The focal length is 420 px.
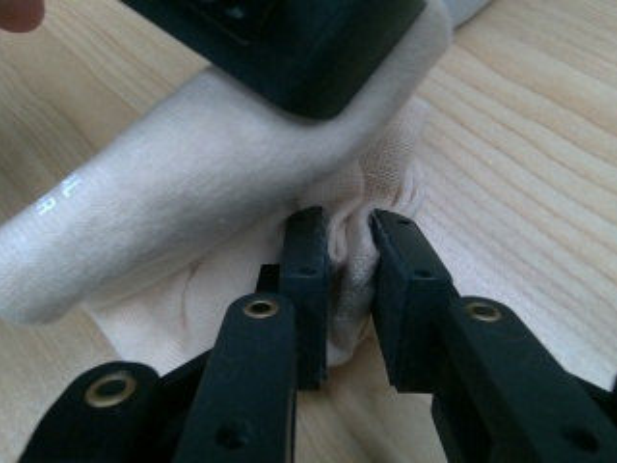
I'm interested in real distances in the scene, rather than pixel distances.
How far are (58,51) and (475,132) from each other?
166mm

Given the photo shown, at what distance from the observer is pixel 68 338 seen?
11.5 centimetres

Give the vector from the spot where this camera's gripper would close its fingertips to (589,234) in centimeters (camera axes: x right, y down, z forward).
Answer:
(6.9, -0.6, 0.4)

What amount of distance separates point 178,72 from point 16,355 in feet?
0.359

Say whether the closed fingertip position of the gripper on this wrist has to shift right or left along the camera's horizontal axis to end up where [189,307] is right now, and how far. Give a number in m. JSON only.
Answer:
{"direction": "left", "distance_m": 0.037}

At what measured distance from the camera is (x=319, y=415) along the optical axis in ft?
0.329

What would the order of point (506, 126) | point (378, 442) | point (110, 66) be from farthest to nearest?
point (110, 66) → point (506, 126) → point (378, 442)

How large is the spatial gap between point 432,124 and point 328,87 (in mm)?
89

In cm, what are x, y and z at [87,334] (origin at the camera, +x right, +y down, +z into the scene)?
(-6.0, 2.8, 11.5)

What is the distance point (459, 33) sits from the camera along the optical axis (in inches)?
6.22

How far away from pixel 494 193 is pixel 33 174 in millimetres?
150

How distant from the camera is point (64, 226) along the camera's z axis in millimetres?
64

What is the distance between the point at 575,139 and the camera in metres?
0.131

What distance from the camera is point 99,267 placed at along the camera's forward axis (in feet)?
0.223

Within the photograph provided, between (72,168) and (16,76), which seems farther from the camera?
(16,76)

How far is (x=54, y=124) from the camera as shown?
15.3 centimetres

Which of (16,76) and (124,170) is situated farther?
(16,76)

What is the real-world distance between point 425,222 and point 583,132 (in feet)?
0.206

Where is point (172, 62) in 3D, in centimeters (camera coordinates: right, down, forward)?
(-5.3, -6.6, 16.3)

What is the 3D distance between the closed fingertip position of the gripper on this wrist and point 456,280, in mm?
31

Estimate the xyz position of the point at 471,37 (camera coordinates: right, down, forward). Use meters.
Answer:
(0.062, -0.073, 0.156)

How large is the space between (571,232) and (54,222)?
0.410 feet

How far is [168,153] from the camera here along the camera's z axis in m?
0.065

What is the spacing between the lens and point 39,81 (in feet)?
0.538

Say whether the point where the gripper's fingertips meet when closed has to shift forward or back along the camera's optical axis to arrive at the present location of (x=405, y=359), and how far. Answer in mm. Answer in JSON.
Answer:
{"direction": "back", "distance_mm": 42}

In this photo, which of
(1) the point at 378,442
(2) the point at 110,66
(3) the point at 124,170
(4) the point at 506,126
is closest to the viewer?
(3) the point at 124,170
